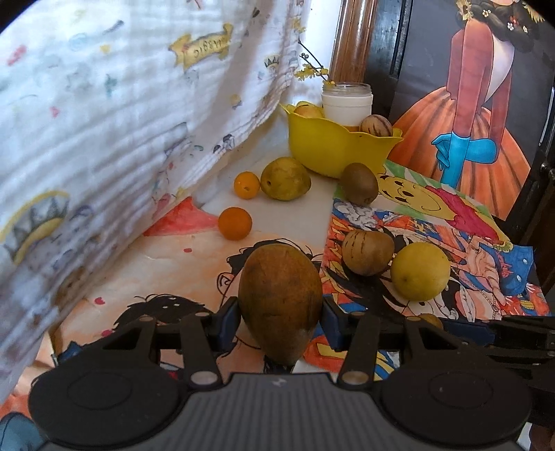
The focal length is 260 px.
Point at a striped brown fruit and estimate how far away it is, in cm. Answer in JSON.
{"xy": [368, 252], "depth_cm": 20.9}
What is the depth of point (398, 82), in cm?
58.4
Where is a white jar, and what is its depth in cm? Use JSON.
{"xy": [347, 104], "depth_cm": 33.0}
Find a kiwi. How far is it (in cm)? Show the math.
Location: (359, 183)
Edges: (343, 170), (374, 200)
Apparent size = √((374 − 343)² + (200 − 170)²) = 43 px
True size ≈ 5.8 cm
Distance = focal length × true size / apparent size = 260 × 5.8 / 43 = 35.1 cm
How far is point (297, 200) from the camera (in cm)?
33.0
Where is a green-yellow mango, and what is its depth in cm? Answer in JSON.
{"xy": [284, 179], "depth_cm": 29.5}
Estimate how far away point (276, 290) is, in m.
0.133
